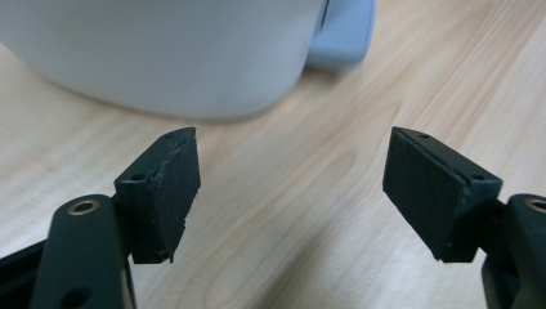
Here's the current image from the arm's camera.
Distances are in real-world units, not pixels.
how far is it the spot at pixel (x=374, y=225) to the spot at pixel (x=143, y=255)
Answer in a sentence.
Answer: The vector from the spot at pixel (x=374, y=225) to the spot at pixel (x=143, y=255) has a length of 104 mm.
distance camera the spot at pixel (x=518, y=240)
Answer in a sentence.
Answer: From where the picture was taken, the spot at pixel (x=518, y=240) is about 59 mm away.
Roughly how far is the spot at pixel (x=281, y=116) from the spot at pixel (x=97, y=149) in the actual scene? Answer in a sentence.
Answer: Going straight from the spot at pixel (x=281, y=116) to the spot at pixel (x=97, y=149) covers 101 mm.
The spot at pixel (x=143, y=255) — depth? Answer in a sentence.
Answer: Judging by eye, the spot at pixel (x=143, y=255) is 76 mm from the camera.
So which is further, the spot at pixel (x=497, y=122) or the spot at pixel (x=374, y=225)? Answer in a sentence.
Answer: Of the spot at pixel (x=497, y=122) and the spot at pixel (x=374, y=225), the one sitting further away is the spot at pixel (x=497, y=122).
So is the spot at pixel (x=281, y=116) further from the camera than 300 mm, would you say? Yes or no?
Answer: no
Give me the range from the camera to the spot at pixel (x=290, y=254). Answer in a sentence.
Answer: The image puts the spot at pixel (x=290, y=254) at a depth of 127 mm.
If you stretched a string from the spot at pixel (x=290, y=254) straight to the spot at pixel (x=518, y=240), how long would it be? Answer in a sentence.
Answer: The spot at pixel (x=290, y=254) and the spot at pixel (x=518, y=240) sit about 85 mm from each other.
